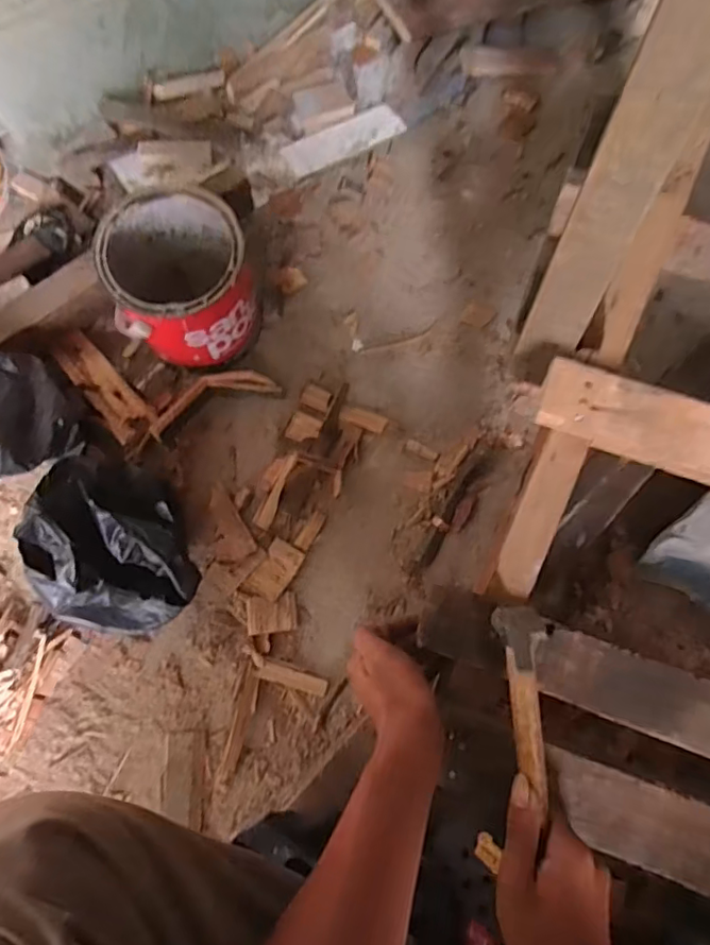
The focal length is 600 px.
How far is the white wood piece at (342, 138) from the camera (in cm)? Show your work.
Endpoints: (285, 167), (401, 117)
Physical span ≈ 18.2 cm
Apparent span = √((401 - 285)² + (167 - 117)²) = 126 px
Depth = focal length × physical span / apparent span = 600 × 18.2 / 126 = 86.7 cm
